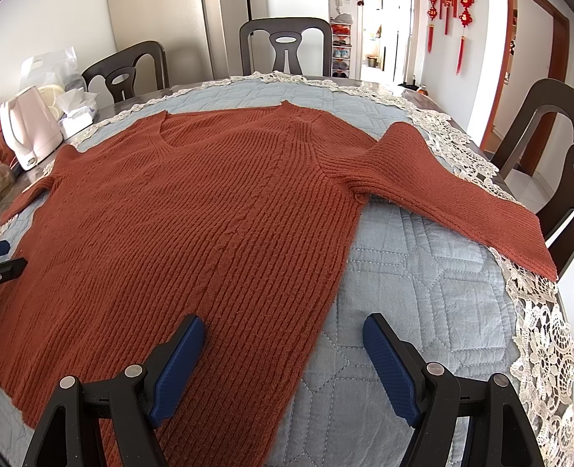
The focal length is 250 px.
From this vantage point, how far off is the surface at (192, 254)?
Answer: Roughly 13.7 cm.
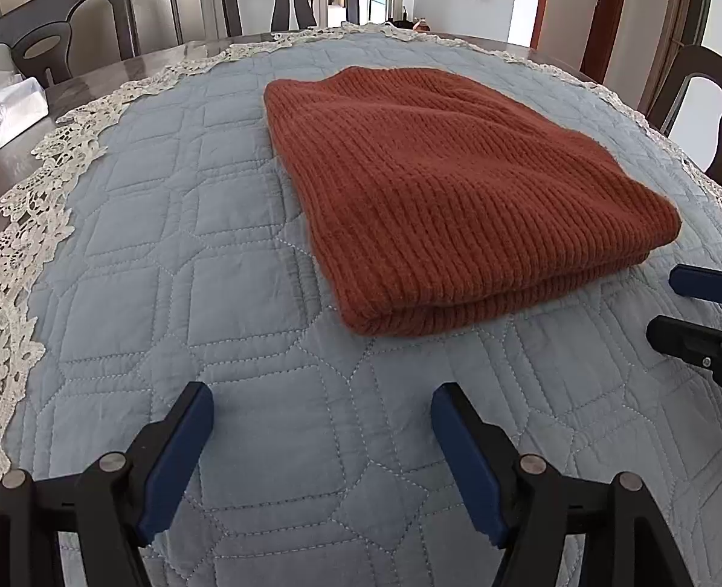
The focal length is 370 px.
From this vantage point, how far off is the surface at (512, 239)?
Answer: Roughly 11.9 cm.
